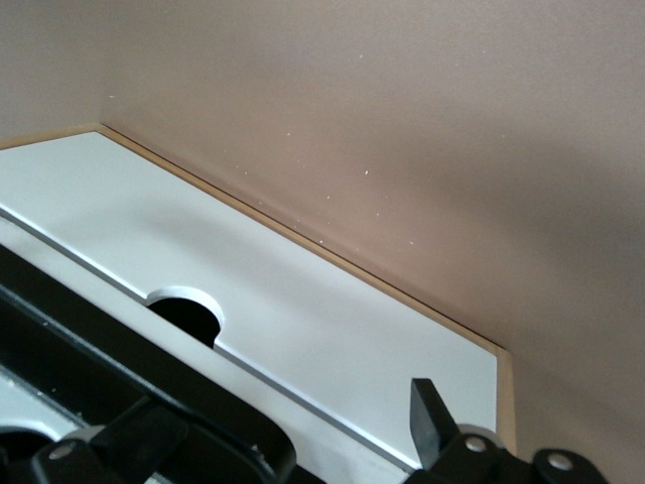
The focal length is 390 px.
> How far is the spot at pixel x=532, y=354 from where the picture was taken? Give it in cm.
Roughly 24.5 centimetres from the viewpoint.
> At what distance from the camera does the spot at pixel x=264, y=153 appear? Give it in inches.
The spot at pixel x=264, y=153 sits about 9.9 inches away.
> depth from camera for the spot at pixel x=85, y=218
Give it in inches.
Its depth is about 8.0 inches.
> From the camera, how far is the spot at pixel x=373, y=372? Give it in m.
Roughly 0.190 metres.
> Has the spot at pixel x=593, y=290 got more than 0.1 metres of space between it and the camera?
Yep.
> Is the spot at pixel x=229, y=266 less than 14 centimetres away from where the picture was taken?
Nope.
